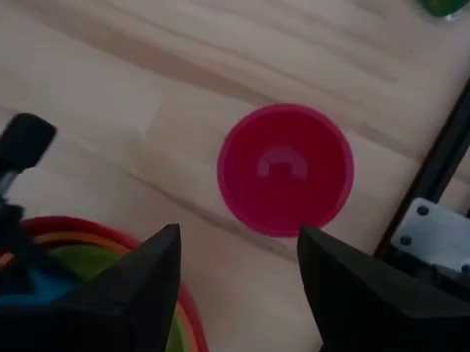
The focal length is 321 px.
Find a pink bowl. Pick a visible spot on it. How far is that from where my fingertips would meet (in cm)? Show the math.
Where the fingertips would meet: at (240, 233), depth ≈ 10.9 cm
Pink bowl: at (285, 168), depth ≈ 31.0 cm
Forward = object depth - fingertip depth = 31.0 - 10.9 = 20.1 cm
Right of the fingertips ≈ 6.3 cm
Down from the fingertips ≈ -2.9 cm
Straight-line distance = sqrt(forward^2 + right^2 + down^2) = sqrt(20.1^2 + 6.3^2 + (-2.9)^2) = 21.3 cm
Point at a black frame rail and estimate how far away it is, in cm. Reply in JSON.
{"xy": [461, 130], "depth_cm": 27.9}
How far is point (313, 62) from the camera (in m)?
0.320
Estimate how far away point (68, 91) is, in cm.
38.1
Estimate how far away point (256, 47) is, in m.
0.332
